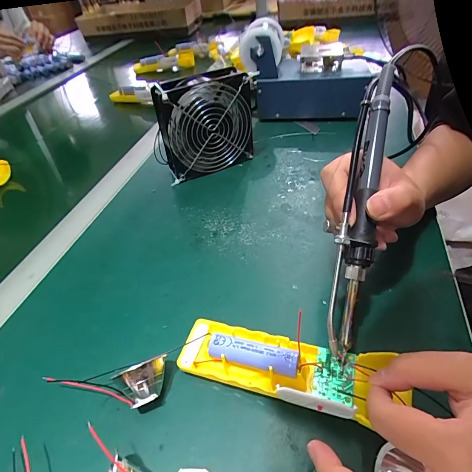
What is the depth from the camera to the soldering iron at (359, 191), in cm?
22.0
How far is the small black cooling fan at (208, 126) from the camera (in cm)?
44.0
